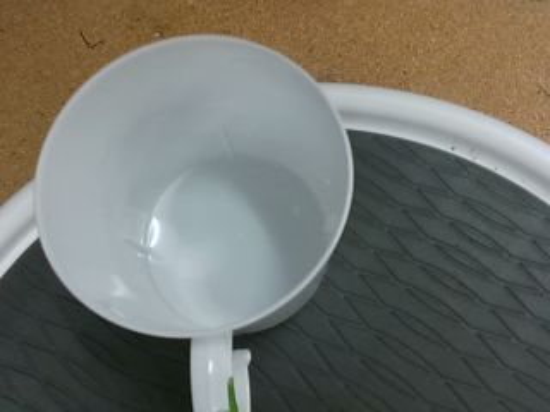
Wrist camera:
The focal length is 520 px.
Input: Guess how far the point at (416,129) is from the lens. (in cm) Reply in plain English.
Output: The distance from the camera to the point at (416,129) is 20.3 cm.
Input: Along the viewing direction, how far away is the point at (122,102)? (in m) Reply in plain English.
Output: The camera sees the point at (122,102) at a depth of 0.140 m.
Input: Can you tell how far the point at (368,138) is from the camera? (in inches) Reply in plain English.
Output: The point at (368,138) sits 8.1 in from the camera.
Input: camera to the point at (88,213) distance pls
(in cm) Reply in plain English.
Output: Measured from the camera, the point at (88,213) is 14.1 cm away.
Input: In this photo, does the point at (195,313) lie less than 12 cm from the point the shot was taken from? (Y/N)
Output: N
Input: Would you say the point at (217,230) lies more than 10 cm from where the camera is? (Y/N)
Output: Y
